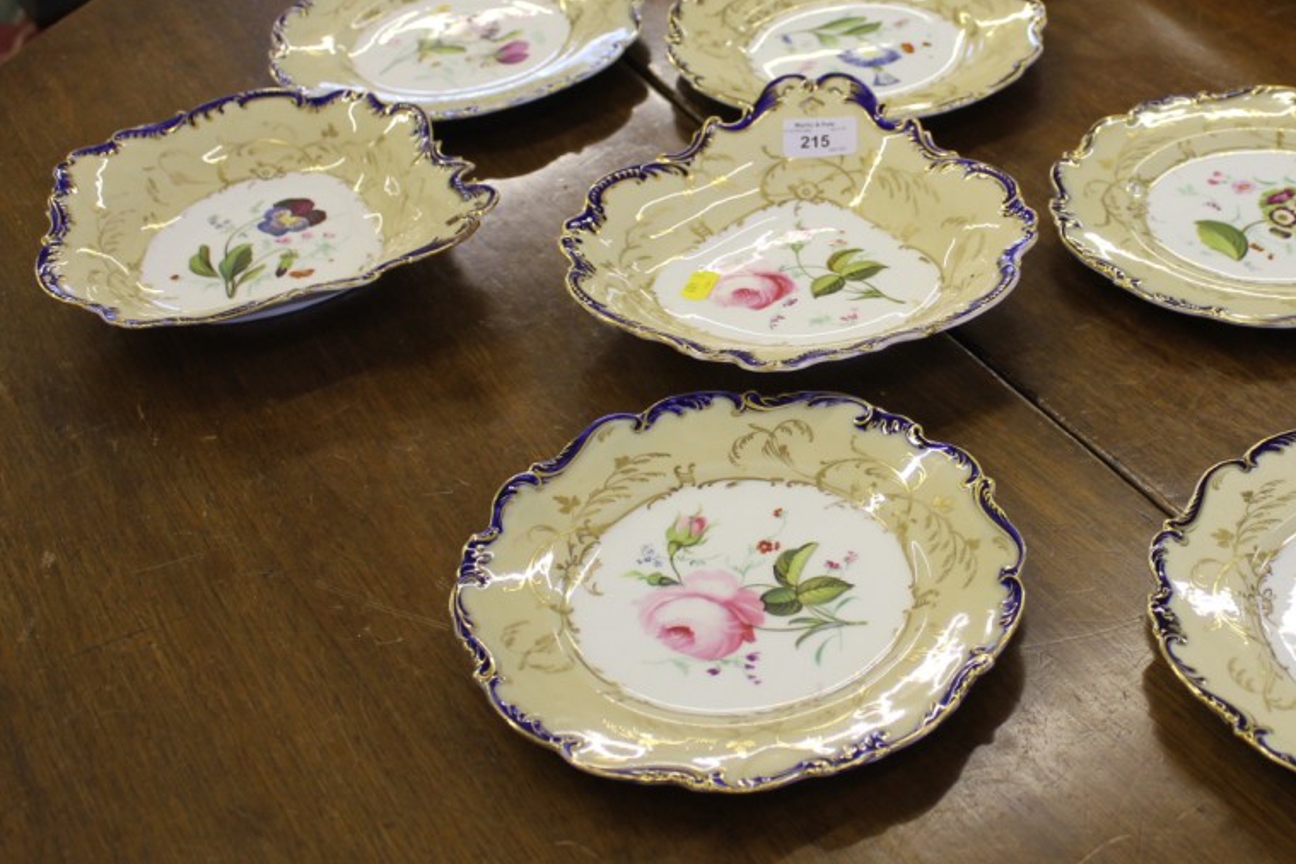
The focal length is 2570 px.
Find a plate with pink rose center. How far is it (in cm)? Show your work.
Pixel: (736, 591)
Edges: (458, 624), (1020, 560)
Apparent size = √((1020 − 458)² + (624 − 560)²) = 566 px
Physical size ≈ 23.4 cm
Depth = focal length × physical size ÷ apparent size = 2570 × 23.4 ÷ 566 = 106.3 cm
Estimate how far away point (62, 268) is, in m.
1.261
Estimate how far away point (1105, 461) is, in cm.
113.6
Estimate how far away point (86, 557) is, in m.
1.123
